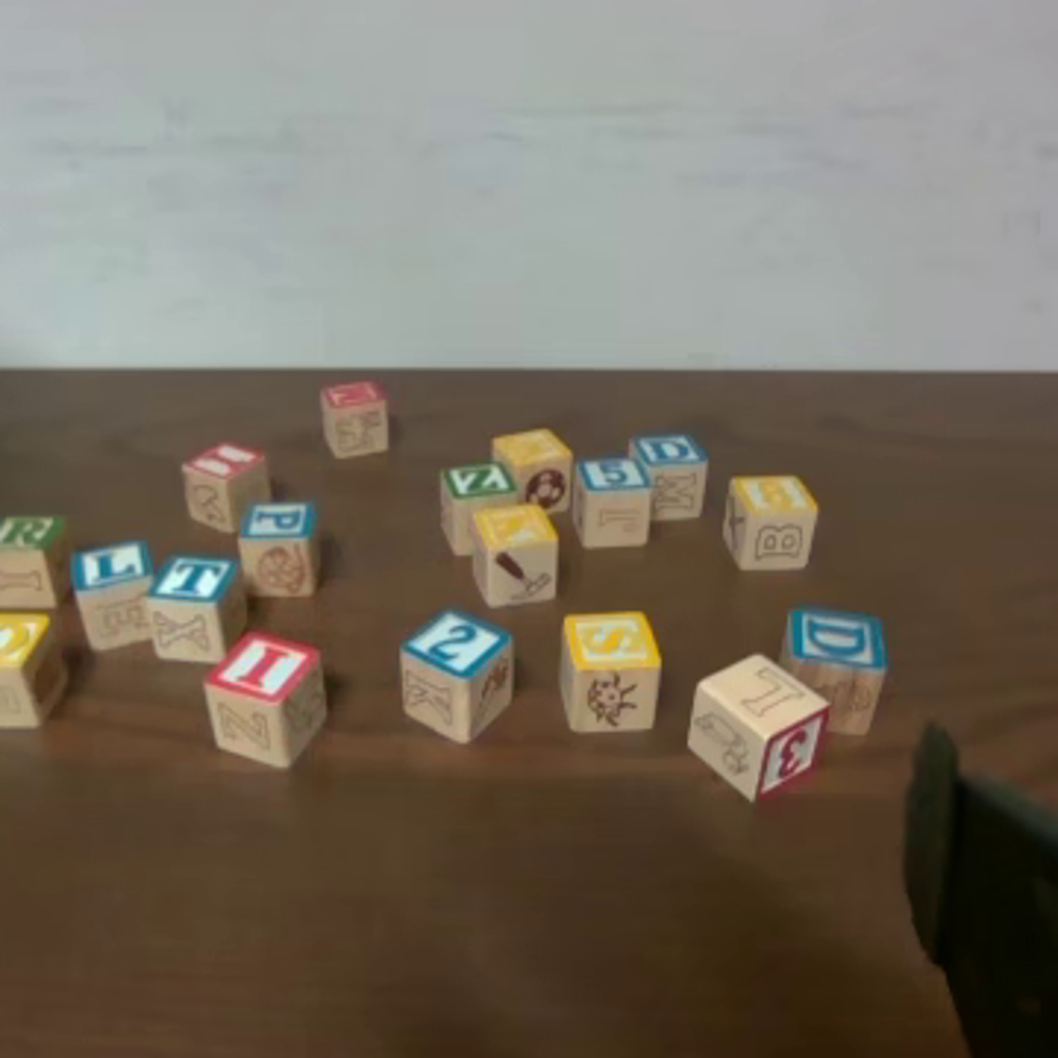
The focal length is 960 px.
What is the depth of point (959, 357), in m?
0.589
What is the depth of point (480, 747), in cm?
33.1
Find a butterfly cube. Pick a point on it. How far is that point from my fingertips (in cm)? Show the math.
Where the fingertips would meet: at (418, 875), depth ≈ 9.5 cm
Butterfly cube: at (459, 650), depth ≈ 32.9 cm
Forward = object depth − fingertip depth = 32.9 − 9.5 = 23.4 cm
Right of the fingertips ≈ 1.4 cm
Down from the fingertips ≈ 0.8 cm
Straight-line distance = √(forward² + right² + down²) = √(23.4² + 1.4² + 0.8²) = 23.5 cm
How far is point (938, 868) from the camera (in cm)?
9.1
